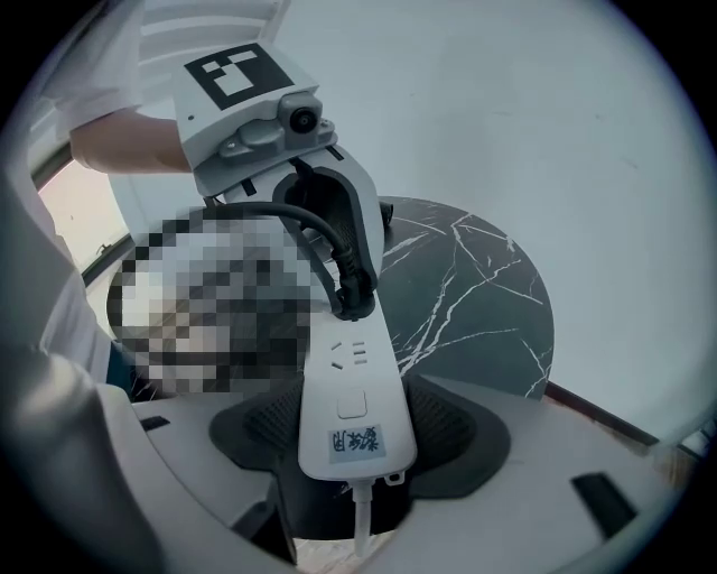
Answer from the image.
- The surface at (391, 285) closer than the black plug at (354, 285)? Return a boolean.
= False
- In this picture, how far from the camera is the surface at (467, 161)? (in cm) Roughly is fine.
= 37
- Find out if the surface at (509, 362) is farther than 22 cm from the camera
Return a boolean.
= False
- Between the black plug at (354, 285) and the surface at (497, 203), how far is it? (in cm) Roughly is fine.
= 55
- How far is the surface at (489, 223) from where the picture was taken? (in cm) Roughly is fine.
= 32
